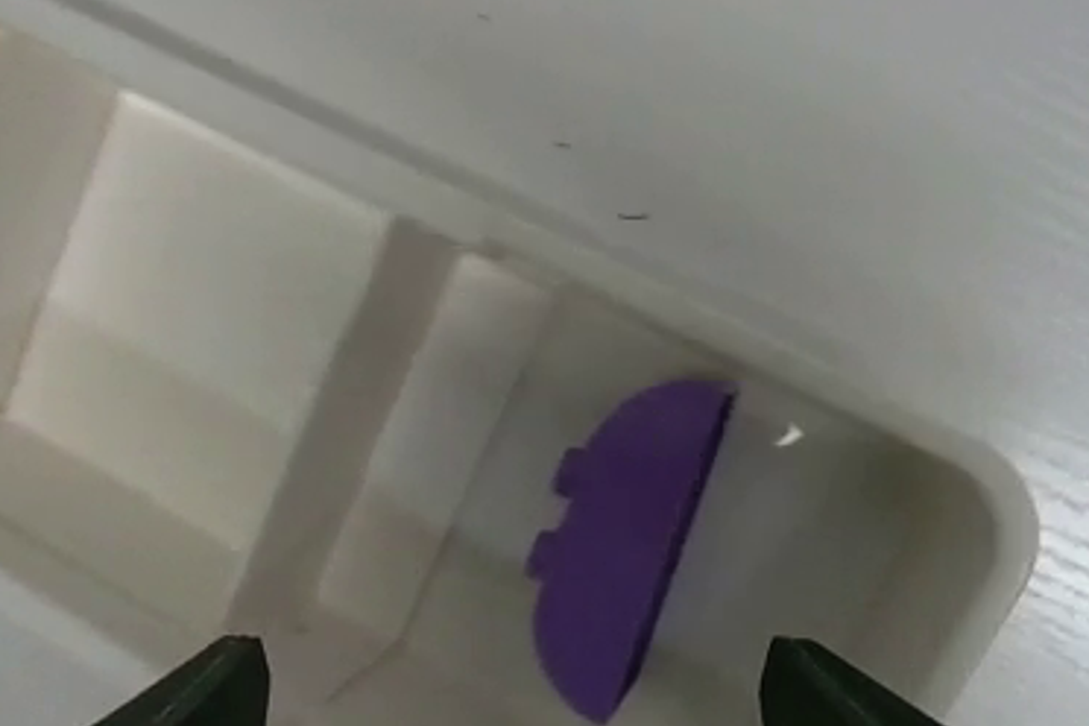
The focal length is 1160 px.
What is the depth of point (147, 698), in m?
0.117
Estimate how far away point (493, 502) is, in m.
0.236
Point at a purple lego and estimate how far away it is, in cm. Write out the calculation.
Position in the image: (633, 481)
Opposite edges: (557, 690), (664, 383)
Apparent size = √((664 - 557)² + (690 - 383)²) = 325 px
True size ≈ 5.6 cm
Distance from the camera = focal length · true size / apparent size = 1160 · 5.6 / 325 = 20.0 cm
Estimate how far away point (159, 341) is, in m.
0.251
